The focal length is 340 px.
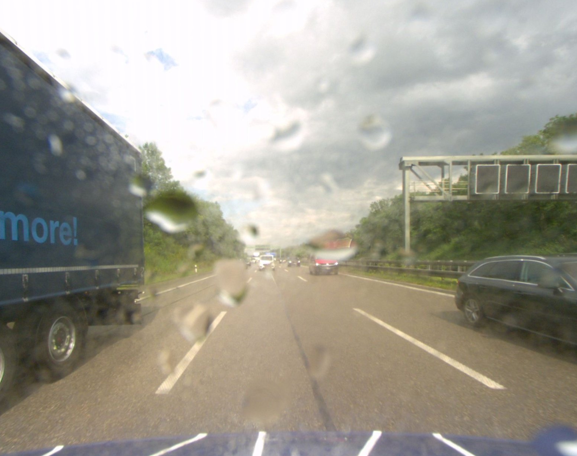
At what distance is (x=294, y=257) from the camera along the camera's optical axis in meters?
59.7

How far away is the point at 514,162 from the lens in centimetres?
2447

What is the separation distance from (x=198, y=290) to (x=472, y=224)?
67754 millimetres

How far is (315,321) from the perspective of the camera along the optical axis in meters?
8.42

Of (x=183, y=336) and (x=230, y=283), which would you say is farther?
(x=230, y=283)

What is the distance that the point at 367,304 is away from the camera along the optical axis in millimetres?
11269

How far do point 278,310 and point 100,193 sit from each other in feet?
21.3

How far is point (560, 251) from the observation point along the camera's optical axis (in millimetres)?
42291

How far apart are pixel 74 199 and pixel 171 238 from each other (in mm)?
52096

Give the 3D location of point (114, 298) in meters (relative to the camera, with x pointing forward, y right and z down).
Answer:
(6.81, -3.73, 1.49)

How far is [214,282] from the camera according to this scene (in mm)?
22750

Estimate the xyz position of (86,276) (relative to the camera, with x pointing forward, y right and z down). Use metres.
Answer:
(4.72, -2.99, 0.71)

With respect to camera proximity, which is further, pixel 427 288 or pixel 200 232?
pixel 200 232

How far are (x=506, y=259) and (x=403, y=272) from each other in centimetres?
3551

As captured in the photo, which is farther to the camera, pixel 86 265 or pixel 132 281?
pixel 132 281

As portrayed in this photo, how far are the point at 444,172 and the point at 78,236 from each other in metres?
23.9

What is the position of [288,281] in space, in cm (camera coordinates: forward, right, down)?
(2252, -15, 364)

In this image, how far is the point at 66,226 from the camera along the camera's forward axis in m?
4.38

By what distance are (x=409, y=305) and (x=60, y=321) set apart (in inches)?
374

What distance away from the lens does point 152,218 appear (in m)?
44.9

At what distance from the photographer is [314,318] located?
8.88 meters

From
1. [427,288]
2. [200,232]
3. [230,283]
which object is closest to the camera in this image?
[427,288]

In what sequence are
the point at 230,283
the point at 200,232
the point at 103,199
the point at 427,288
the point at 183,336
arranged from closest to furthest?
the point at 103,199 → the point at 183,336 → the point at 427,288 → the point at 230,283 → the point at 200,232
